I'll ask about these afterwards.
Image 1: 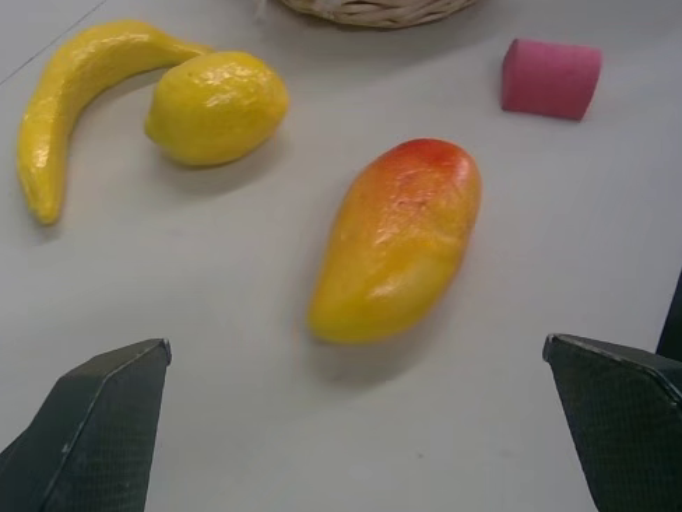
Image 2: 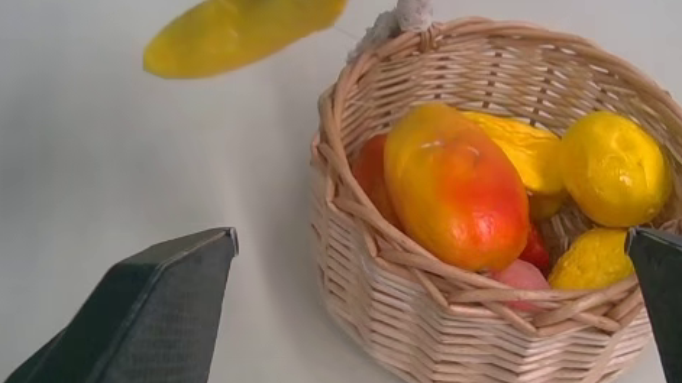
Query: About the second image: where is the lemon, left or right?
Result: Right.
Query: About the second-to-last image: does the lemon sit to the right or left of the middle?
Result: Left.
